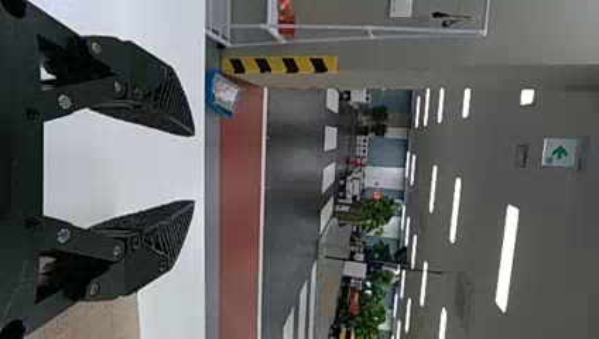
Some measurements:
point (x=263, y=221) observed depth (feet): 11
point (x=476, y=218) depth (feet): 16
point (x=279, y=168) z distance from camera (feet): 12
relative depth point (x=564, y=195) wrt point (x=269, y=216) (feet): -3
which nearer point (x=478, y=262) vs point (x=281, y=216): point (x=281, y=216)
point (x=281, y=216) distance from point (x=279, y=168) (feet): 2
